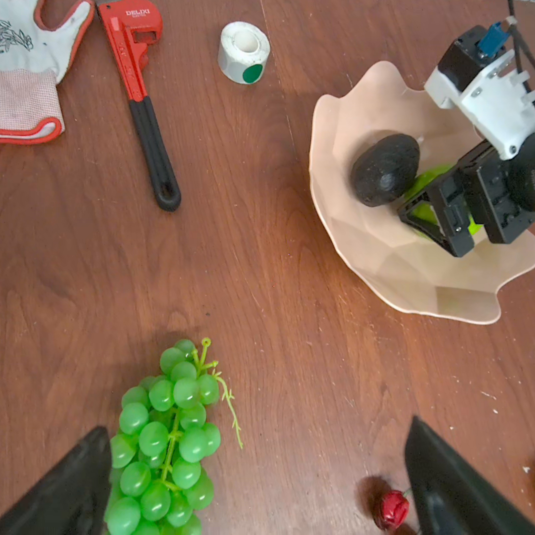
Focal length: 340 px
1. If the white tape roll and the red-and-white glove were both pushed leftward across the camera's view, which of the red-and-white glove or the white tape roll would be in the lead?
[a] the white tape roll
[b] the red-and-white glove
b
2. Would the NumPy slice img[:, img.shape[1] // 2:] include the red-and-white glove?
[a] no
[b] yes
a
